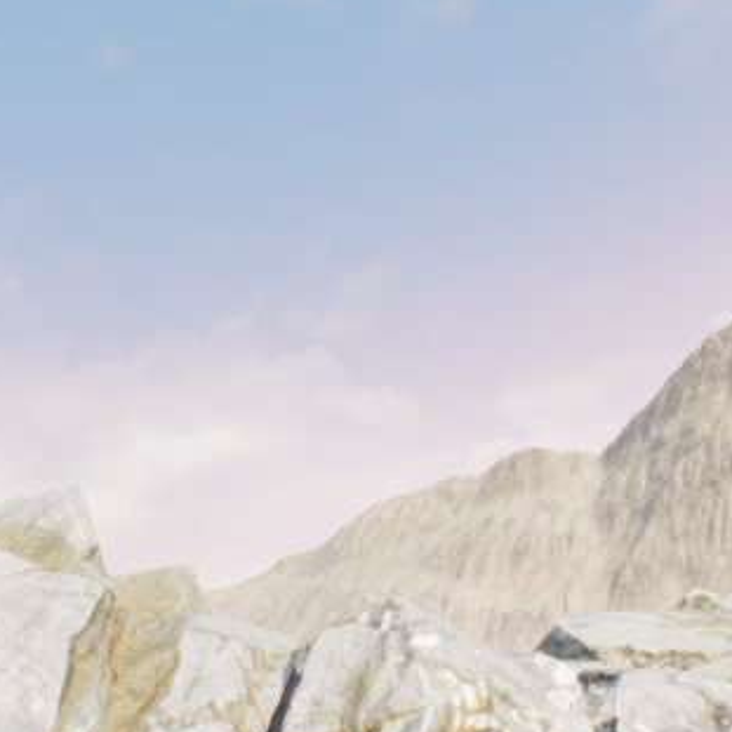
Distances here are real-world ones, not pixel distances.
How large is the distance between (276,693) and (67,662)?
533 centimetres

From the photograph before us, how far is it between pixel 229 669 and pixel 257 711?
4.15ft

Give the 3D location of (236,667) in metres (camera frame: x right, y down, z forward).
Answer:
(-3.21, 7.48, 20.50)

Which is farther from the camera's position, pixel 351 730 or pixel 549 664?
pixel 549 664

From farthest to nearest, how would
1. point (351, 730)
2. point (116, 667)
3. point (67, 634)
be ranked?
point (116, 667)
point (67, 634)
point (351, 730)

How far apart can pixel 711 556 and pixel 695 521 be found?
608cm

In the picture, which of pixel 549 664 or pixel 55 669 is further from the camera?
pixel 549 664

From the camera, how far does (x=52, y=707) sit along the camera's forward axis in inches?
662

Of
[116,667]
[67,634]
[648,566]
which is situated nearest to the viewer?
[67,634]

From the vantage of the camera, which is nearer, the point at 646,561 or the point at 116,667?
the point at 116,667

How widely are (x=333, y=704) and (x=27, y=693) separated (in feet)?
21.0

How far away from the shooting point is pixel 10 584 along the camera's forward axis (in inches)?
745

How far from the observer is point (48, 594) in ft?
63.4

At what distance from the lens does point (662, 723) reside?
18.0 metres

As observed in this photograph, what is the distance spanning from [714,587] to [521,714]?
5756cm

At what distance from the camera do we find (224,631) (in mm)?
21310

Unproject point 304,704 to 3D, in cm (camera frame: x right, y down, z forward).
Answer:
(-130, 746, 1816)

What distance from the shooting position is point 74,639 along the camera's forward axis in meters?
18.6

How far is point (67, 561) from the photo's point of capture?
20.9 metres

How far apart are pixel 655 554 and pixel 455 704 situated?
6767 centimetres

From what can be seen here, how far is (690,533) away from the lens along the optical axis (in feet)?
249

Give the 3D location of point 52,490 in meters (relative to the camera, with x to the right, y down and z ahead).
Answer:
(-8.78, 3.34, 22.41)

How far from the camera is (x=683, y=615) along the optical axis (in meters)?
30.5
